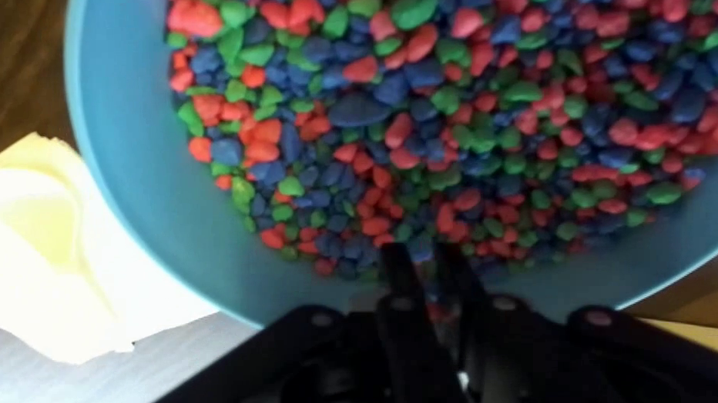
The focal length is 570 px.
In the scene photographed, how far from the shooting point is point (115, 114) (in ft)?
0.434

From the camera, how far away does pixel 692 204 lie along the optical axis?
0.547ft

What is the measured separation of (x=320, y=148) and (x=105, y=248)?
0.136 meters

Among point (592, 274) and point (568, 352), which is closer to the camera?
point (568, 352)

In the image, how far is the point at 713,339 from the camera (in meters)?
0.337

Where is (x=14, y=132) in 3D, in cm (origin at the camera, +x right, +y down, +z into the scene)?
(-13.2, -2.7, 20.8)

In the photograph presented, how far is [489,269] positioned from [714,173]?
7.0cm

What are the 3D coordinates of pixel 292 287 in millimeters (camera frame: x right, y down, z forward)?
(-23, 29, 189)

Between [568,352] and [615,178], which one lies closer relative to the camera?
[568,352]

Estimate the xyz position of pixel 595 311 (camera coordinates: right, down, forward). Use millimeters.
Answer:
(51, 24, 126)

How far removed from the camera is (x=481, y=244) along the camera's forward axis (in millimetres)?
191

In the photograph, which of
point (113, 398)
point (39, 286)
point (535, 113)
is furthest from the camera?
point (113, 398)

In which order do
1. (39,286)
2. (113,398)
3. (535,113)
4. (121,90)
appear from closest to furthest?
(121,90), (535,113), (39,286), (113,398)

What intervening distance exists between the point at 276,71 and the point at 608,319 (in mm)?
100

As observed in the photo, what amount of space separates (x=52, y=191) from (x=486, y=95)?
17.1 centimetres

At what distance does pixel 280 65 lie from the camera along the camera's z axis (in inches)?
5.95

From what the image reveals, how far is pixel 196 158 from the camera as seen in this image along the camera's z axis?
0.168m

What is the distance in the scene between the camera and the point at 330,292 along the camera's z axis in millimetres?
195

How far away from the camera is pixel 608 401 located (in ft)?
0.302

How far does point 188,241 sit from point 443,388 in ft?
0.322

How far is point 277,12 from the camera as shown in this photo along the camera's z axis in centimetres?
13.7

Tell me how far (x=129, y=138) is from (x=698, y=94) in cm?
14.6

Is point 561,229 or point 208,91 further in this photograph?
point 561,229
